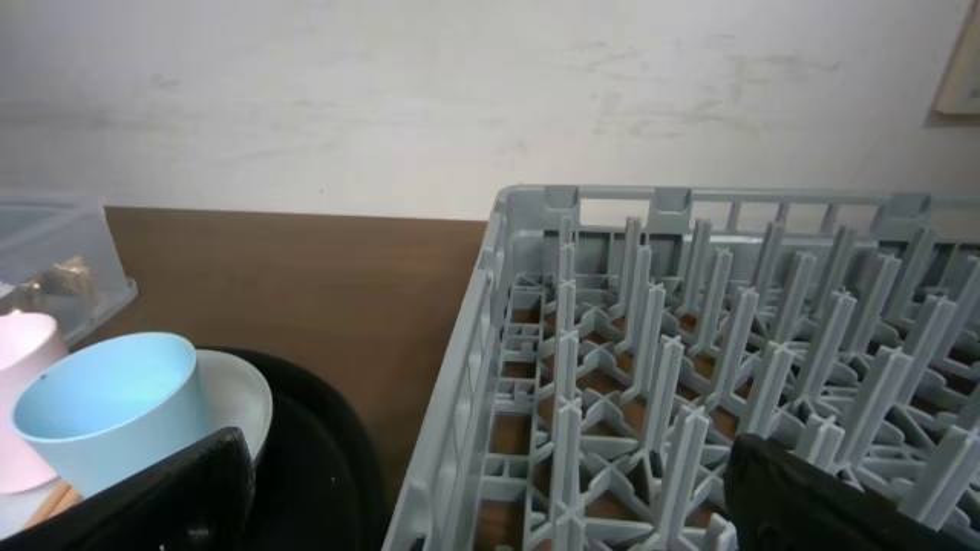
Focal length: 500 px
1. Estimate how much forward motion is left before the fingertips come level with the blue cup near (x=107, y=436). Report lengths in centimetres. Just the number.
8.9
2. Which way should I jog the tool to line it up with the blue cup near (x=107, y=436), left or right?
left
3. Determine if the end effector, advanced 10 centimetres along its pointing direction, would still be short of the pink cup near (x=32, y=345).
Yep
